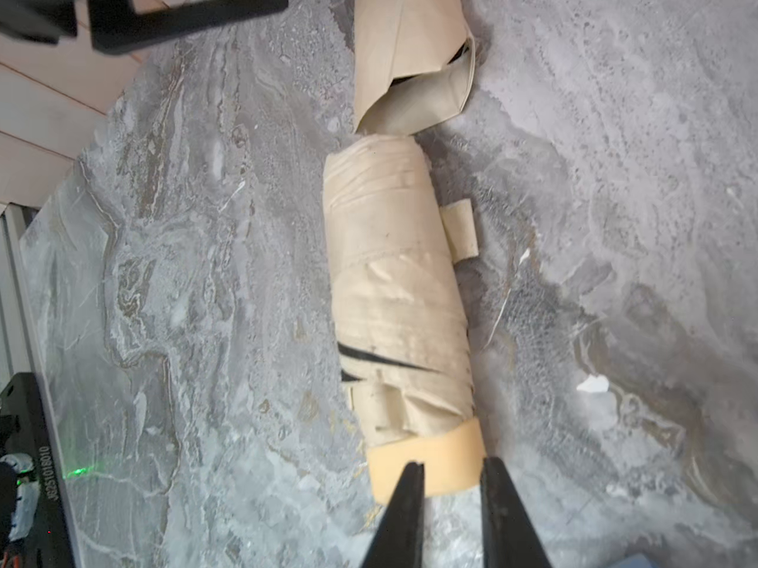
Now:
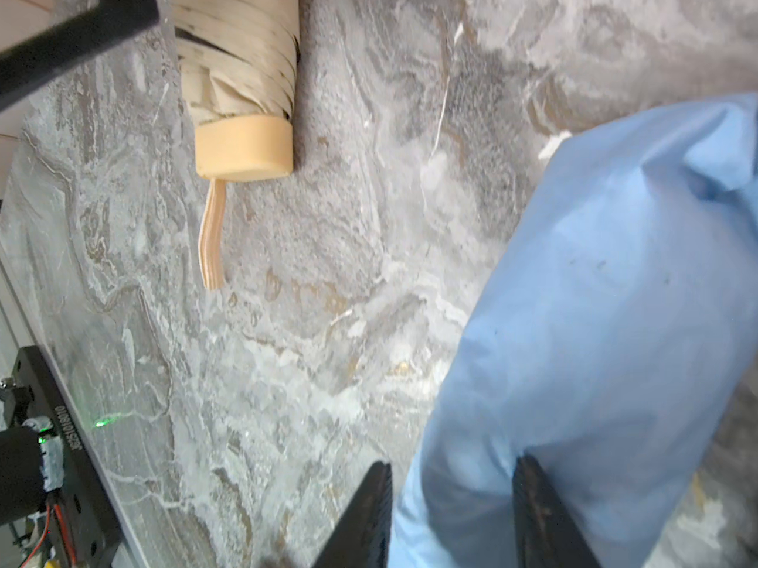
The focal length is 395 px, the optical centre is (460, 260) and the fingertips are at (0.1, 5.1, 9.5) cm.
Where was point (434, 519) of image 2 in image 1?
out of view
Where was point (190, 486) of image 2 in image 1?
out of view
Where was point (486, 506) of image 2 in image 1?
out of view
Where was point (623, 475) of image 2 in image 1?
out of view
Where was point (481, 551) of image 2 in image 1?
out of view
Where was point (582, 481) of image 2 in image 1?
out of view
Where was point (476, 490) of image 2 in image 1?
out of view
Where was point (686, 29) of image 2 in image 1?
[710, 334]
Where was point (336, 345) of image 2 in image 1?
[361, 488]
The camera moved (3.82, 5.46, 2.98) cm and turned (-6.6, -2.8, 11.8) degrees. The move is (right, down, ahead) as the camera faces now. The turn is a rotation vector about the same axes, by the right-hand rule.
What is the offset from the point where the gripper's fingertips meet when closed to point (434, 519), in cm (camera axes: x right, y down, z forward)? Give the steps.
In image 1: out of view, so can't triangulate
Estimated depth ≈ 9.7 cm
Right of the camera ≈ -0.6 cm
Down from the camera ≈ 6.0 cm
Offset = (right, down, depth) - fingertips = (-0.6, 6.0, 9.7) - (0.1, 5.1, 9.5) = (-0.7, 0.9, 0.2) cm
Between the fingers? yes
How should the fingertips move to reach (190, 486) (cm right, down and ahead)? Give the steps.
In image 1: out of view, so can't triangulate
Estimated depth ≈ 23.5 cm
Right of the camera ≈ -16.1 cm
Down from the camera ≈ 12.6 cm
Offset = (right, down, depth) - fingertips = (-16.1, 12.6, 23.5) - (0.1, 5.1, 9.5) = (-16.2, 7.5, 14.0) cm
Between the fingers? no
